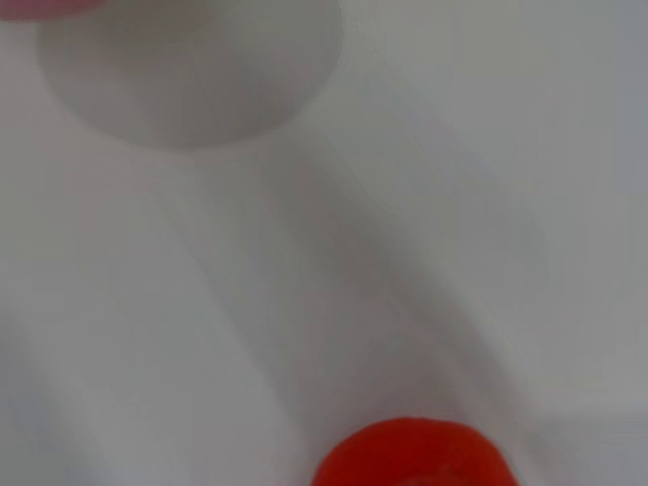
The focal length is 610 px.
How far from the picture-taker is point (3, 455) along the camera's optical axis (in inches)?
8.81

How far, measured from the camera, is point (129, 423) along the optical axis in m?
0.230

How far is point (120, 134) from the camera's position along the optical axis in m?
0.274

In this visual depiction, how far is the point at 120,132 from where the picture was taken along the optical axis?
10.82 inches

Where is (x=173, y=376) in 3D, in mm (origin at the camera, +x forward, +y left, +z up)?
(238, 61, -51)

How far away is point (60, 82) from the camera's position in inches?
11.17

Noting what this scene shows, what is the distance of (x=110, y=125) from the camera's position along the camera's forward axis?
0.276 metres

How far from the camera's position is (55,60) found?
289 mm

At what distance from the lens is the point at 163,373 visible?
0.238 m

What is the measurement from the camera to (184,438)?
229 millimetres
